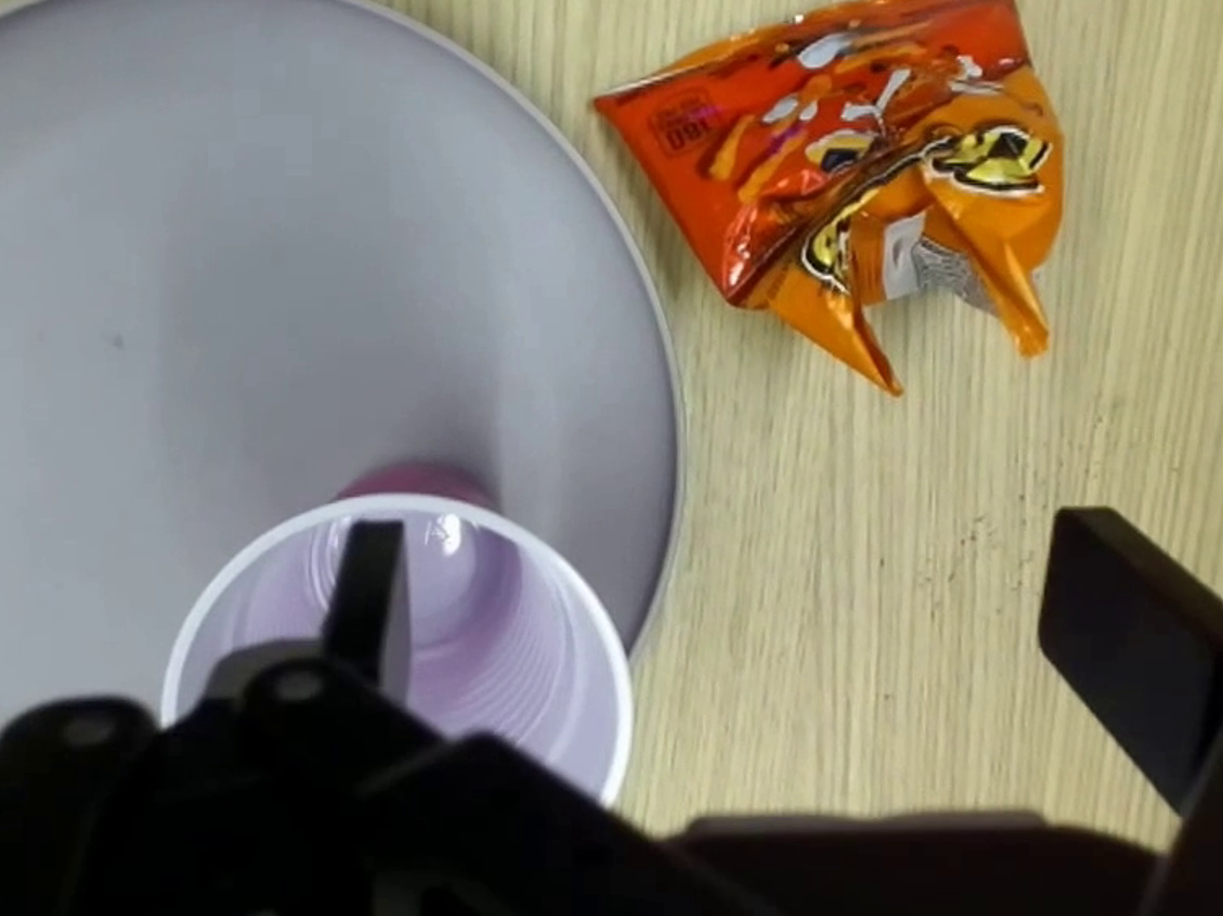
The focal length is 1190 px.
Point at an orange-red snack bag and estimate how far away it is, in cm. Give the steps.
Location: (843, 142)
Edge pixels: (693, 248), (1061, 143)
Size in the image = sqrt((1061 - 693)^2 + (248 - 143)^2) = 383 px
Actual size ≈ 9.0 cm
Depth = focal length * actual size / size in the image = 1190 * 9.0 / 383 = 28.0 cm
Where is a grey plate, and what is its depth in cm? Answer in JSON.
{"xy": [202, 259], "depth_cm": 33.5}
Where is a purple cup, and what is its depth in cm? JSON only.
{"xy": [518, 673], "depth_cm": 34.1}
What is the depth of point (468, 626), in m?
0.35
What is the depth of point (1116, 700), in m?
0.14
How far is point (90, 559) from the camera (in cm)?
34.8
